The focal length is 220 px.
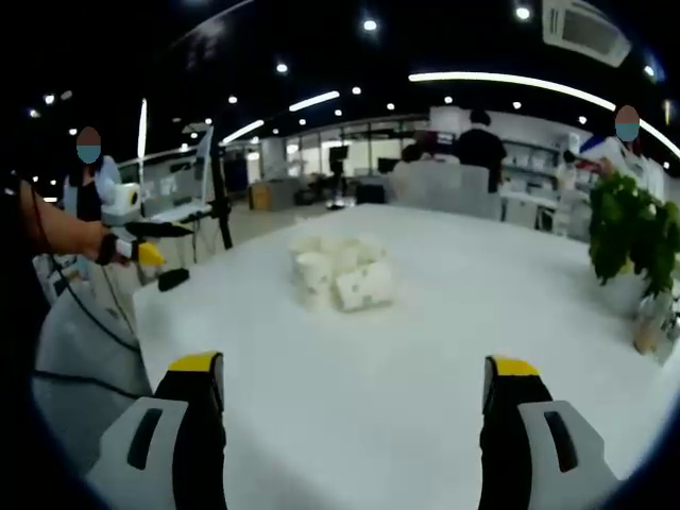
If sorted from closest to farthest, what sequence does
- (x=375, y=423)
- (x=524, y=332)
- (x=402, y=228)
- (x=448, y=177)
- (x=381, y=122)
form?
(x=375, y=423) → (x=524, y=332) → (x=402, y=228) → (x=448, y=177) → (x=381, y=122)

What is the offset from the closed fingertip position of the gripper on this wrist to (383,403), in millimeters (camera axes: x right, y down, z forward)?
(22, 97, 72)

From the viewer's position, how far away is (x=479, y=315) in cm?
32.0

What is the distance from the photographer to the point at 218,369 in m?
0.083

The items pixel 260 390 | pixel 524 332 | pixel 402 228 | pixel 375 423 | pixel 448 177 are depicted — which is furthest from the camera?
pixel 448 177

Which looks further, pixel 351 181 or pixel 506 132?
pixel 351 181

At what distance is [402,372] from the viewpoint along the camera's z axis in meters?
0.237

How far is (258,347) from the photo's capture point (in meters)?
0.277

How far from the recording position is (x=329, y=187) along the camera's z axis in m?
5.452

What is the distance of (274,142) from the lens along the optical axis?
16.708ft

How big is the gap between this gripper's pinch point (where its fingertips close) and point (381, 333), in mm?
188

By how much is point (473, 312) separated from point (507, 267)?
24.8 centimetres

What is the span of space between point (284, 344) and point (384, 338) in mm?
138

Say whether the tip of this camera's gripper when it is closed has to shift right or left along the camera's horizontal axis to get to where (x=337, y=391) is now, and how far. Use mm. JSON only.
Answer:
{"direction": "left", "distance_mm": 26}

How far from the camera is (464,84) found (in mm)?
3010

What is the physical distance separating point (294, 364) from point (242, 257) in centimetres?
43.2

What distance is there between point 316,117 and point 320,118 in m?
0.122

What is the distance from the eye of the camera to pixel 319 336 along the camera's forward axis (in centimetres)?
30.3

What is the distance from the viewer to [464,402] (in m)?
0.184

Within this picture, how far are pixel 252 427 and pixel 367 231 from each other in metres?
0.680

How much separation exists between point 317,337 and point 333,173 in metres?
5.099

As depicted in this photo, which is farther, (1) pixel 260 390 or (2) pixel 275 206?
(2) pixel 275 206

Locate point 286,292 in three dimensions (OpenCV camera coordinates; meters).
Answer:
(-0.123, 0.066, 0.414)

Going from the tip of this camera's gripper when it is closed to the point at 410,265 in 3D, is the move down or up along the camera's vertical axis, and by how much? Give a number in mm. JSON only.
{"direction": "up", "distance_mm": 40}

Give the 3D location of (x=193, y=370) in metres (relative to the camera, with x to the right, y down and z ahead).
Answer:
(-0.069, 0.049, 0.072)

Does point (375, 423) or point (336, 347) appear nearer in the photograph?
point (375, 423)

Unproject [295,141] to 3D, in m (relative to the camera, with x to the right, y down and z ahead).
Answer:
(-1.445, -3.055, 5.231)
